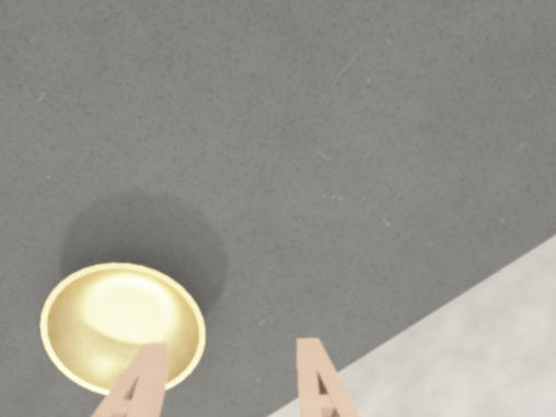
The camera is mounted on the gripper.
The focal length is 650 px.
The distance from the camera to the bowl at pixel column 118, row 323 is 394 millimetres.
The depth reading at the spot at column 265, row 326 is 404 millimetres.
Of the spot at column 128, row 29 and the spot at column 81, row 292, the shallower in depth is the spot at column 128, row 29.
